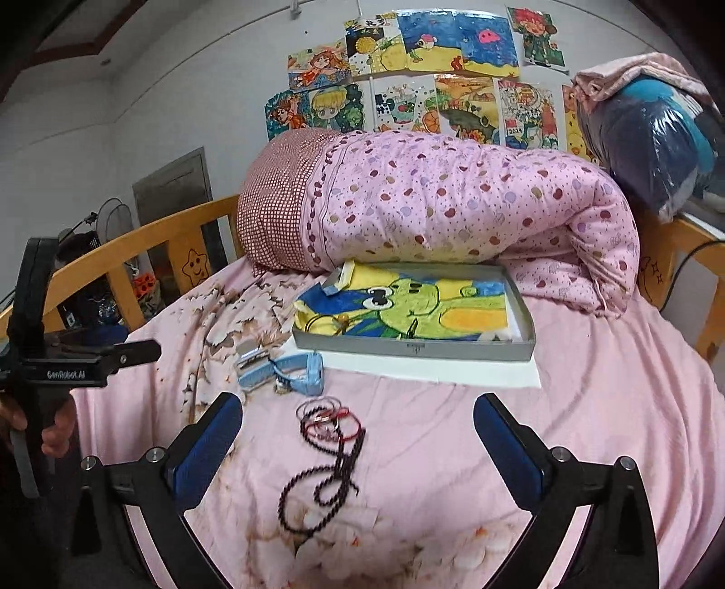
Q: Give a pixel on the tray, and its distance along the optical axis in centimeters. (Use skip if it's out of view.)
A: (412, 351), 35.9 centimetres
